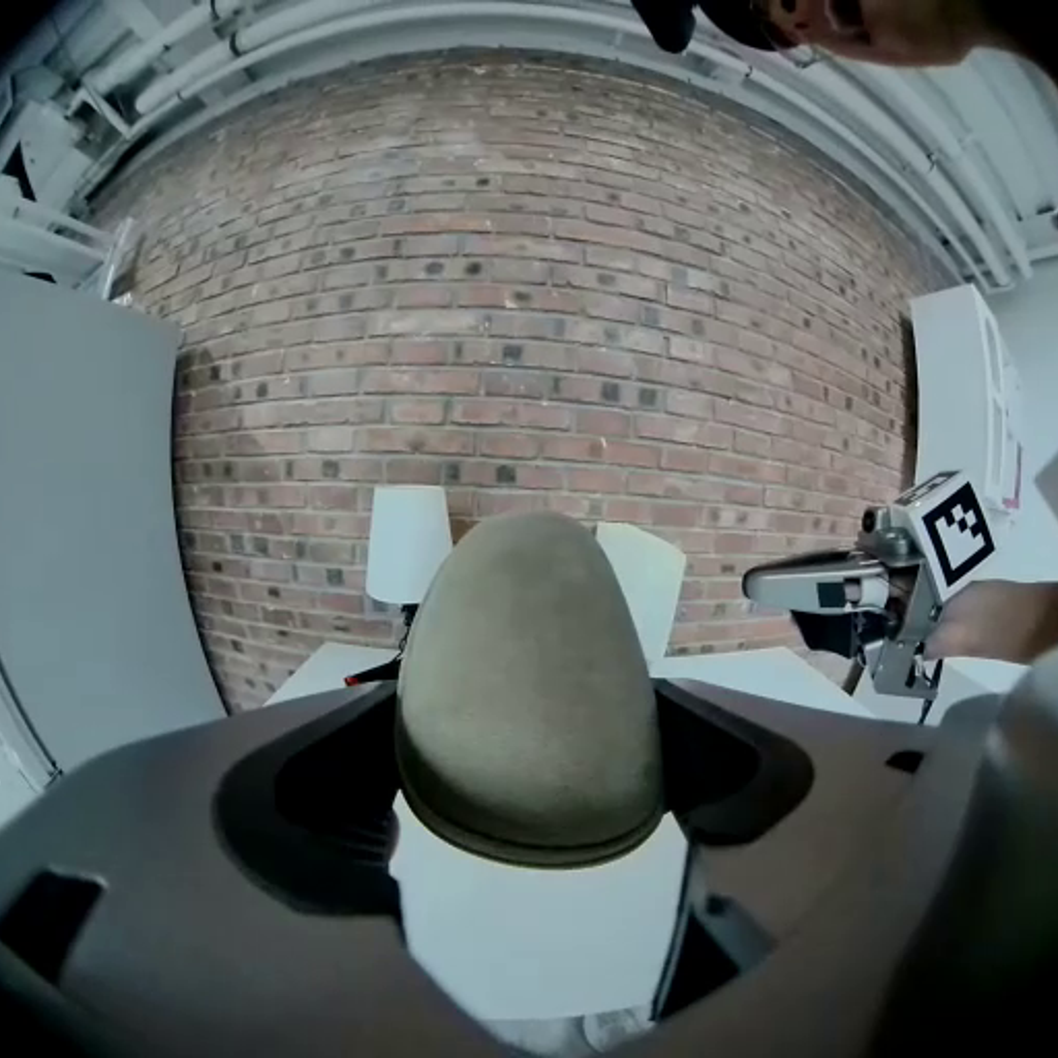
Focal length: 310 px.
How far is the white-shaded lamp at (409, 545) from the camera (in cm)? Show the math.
Real span ≈ 18.2 cm
Edge pixels: (405, 603), (415, 486)
Span in the image = √((415 - 405)² + (603 - 486)²) = 117 px
Distance = focal length × real span / span in the image = 310 × 18.2 / 117 = 48.2 cm
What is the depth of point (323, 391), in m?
0.536
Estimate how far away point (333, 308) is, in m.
0.499
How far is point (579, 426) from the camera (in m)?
0.598
